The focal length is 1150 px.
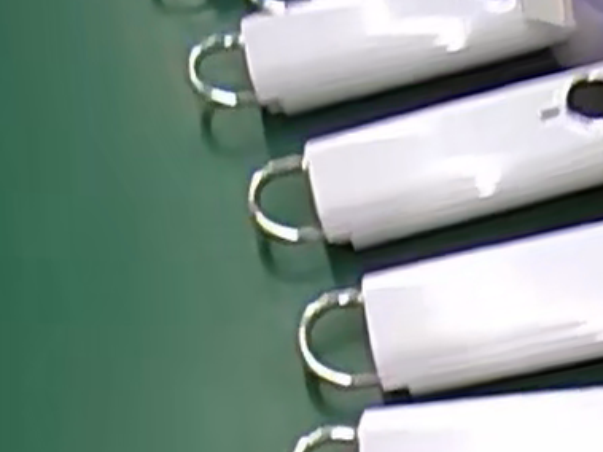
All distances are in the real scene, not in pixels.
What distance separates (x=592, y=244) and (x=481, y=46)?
0.307ft

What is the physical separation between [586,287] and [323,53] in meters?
0.139

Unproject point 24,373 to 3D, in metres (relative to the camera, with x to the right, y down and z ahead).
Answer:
(-0.296, 0.158, 1.266)

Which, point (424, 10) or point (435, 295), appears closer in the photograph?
point (435, 295)

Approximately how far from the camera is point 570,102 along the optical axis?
1.266 feet

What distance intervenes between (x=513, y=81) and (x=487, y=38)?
0.075 ft

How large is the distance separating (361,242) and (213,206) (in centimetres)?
57.2

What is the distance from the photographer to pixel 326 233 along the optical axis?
0.390 meters

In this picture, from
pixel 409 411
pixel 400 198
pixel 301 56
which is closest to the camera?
pixel 409 411

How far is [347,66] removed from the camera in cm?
42.5

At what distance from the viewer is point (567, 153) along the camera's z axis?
0.381 metres

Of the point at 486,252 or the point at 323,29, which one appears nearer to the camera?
the point at 486,252

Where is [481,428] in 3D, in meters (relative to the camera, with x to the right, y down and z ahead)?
(0.052, 0.059, 0.334)

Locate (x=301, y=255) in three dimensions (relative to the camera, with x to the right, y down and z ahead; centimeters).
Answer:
(0.0, 1.0, 40.7)

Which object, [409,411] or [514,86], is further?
[514,86]

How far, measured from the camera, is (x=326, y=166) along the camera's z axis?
15.90 inches

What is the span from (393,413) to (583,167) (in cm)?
10.7

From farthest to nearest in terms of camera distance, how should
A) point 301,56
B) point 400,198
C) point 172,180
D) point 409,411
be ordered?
point 172,180, point 301,56, point 400,198, point 409,411

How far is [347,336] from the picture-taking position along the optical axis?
0.377m

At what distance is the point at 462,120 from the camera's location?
15.33 inches

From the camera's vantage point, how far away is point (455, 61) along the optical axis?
415mm

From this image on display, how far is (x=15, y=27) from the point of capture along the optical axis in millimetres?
1352

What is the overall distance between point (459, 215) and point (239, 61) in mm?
111
